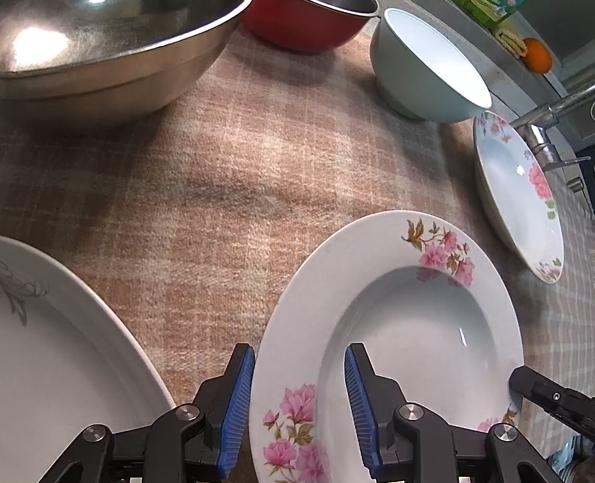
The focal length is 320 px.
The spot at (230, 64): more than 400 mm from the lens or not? No.
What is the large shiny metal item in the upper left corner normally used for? It is a bowl, normally used for mixing or holding food.
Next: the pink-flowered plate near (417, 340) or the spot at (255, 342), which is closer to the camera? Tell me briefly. The spot at (255, 342), it seems.
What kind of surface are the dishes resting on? They are resting on a surface covered with a brownish checked cloth.
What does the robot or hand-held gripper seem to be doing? It seems to be picking up or setting down a plate by its rim.
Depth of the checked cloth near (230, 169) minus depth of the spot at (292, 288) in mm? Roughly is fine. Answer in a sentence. Depth difference is 32 mm.
